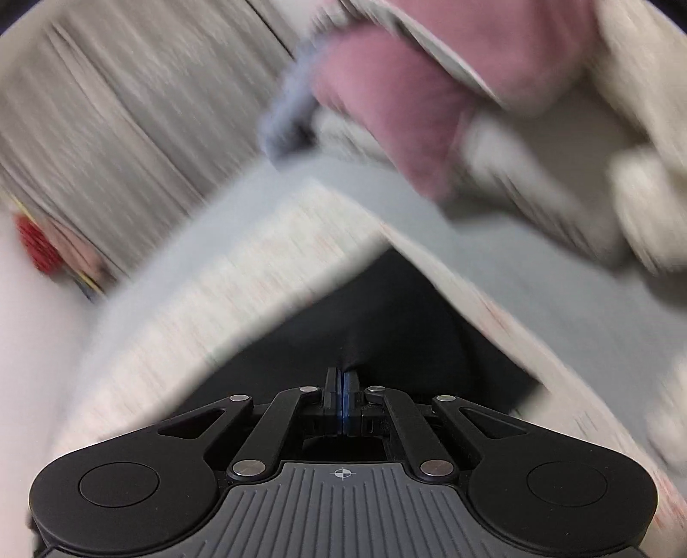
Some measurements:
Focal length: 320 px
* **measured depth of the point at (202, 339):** 43.5 cm
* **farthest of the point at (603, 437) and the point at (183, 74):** The point at (183, 74)
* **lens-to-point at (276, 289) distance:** 41.1 cm
